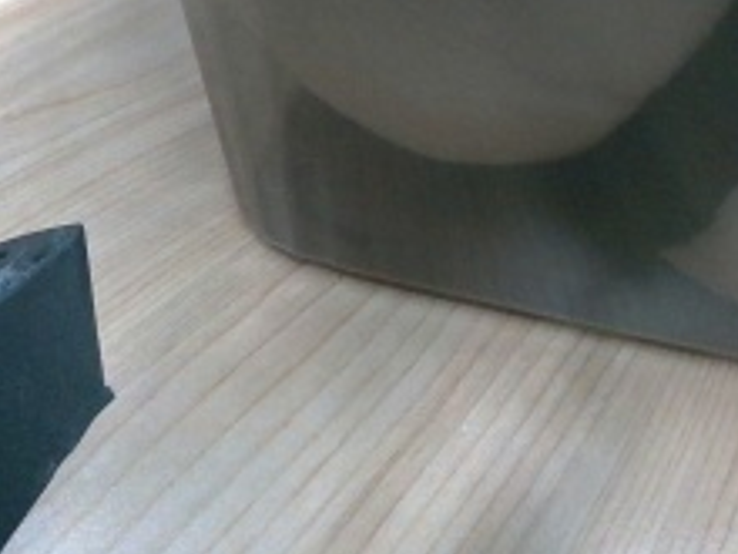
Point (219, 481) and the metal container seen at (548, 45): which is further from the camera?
Point (219, 481)
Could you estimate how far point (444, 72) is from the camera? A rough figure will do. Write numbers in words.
Twelve centimetres
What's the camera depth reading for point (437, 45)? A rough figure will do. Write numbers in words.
Eleven centimetres
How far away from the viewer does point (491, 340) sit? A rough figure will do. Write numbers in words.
Seventeen centimetres
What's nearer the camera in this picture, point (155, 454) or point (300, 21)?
Point (300, 21)
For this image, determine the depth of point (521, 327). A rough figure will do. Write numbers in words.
Seventeen centimetres
